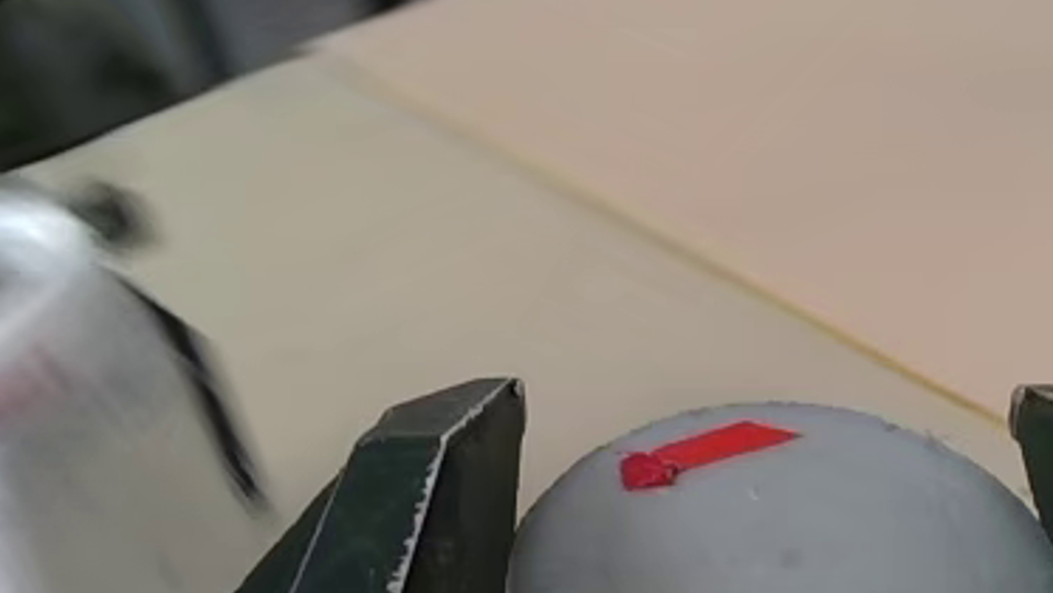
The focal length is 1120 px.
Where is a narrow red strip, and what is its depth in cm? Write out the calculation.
Location: (650, 470)
Edges: (623, 477), (783, 429)
Size in pixels = √((783 − 623)² + (477 − 429)²) = 167 px
Actual size ≈ 1.5 cm
Distance from the camera = focal length × actual size ÷ size in pixels = 1120 × 1.5 ÷ 167 = 10.1 cm
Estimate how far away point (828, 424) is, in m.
0.102
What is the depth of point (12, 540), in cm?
13.6
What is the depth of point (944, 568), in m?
0.086
